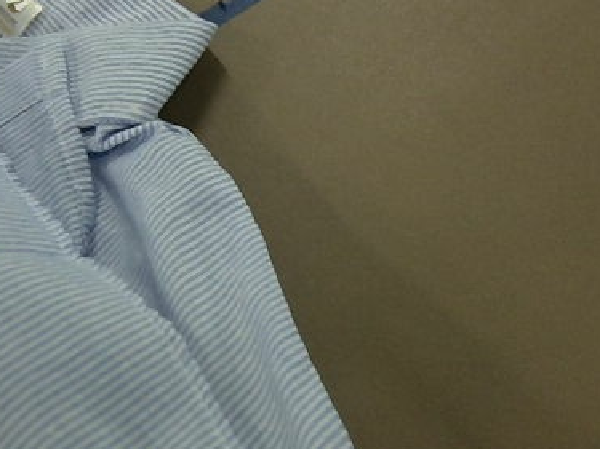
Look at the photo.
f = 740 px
Comparing the point at 71,40 with the point at 420,294, the nearer to the camera is the point at 420,294.
The camera's distance to the point at 570,192 comes out to 23.3 cm.
In the real scene, the point at 420,294 and the point at 575,197 are separated by 5.7 cm, point to point.
From the point at 570,192 to the point at 364,433 it is 9.8 cm.
Along the camera's viewing axis, the point at 199,336 is 20.8 cm out.
Between the point at 199,336 and the point at 525,339, the distance is 9.7 cm.
